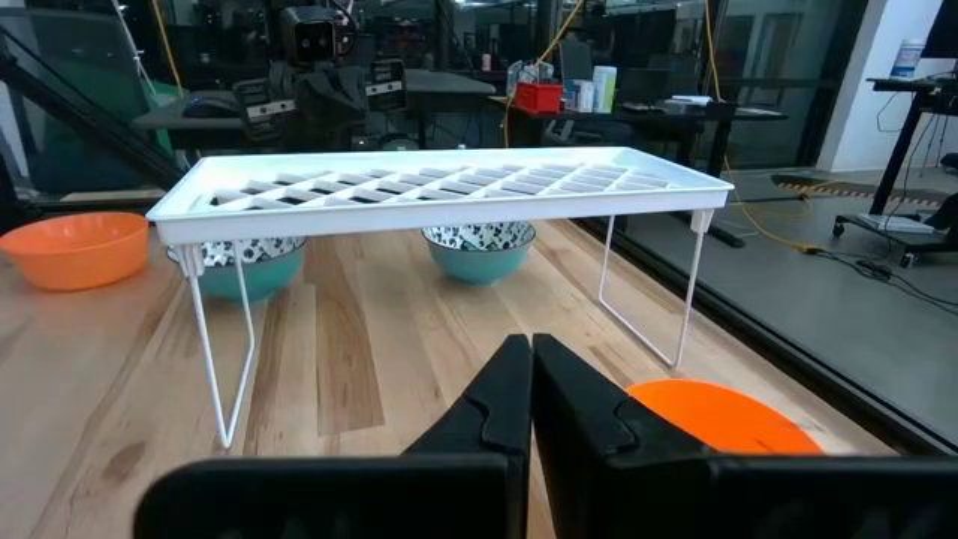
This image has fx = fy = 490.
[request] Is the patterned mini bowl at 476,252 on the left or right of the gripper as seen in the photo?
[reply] left
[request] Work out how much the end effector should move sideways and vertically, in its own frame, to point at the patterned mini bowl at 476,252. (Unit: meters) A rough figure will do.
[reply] 0.02 m left; 0.09 m down
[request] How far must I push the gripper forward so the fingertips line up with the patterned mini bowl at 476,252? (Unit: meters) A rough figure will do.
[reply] 0.36 m
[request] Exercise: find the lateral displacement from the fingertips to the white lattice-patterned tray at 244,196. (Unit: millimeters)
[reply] 164 mm left
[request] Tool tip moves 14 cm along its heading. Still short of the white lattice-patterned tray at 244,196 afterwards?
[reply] yes
